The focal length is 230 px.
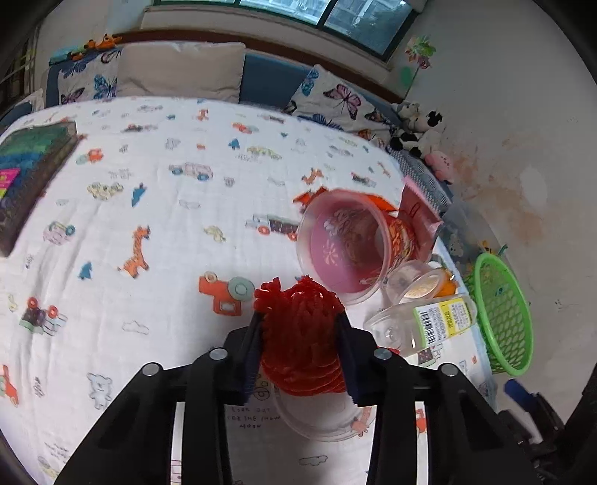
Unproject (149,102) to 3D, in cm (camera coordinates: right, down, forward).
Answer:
(-27.7, -28.3, 29.1)

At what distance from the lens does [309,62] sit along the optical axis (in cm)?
100.8

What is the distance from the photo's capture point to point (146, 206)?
0.600 feet

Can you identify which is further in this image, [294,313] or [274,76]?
[274,76]

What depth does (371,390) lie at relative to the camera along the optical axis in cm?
6.4

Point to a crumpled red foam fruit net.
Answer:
[299, 332]

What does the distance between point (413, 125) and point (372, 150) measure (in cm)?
92.4

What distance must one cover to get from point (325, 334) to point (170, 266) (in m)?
0.131

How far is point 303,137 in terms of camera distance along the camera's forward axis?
0.380 metres

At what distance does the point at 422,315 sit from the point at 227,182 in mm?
233

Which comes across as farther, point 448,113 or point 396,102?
point 396,102

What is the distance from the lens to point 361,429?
0.140 meters

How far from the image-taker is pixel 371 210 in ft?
0.519

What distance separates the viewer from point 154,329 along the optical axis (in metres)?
0.132

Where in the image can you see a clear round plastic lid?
(317, 418)

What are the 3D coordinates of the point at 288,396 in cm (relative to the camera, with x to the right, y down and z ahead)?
(-0.6, 10.1, 14.1)

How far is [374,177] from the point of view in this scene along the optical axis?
0.394 m

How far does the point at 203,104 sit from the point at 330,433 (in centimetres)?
50.7

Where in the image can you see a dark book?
[26,179]

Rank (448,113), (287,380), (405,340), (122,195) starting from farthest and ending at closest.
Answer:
(448,113)
(122,195)
(405,340)
(287,380)
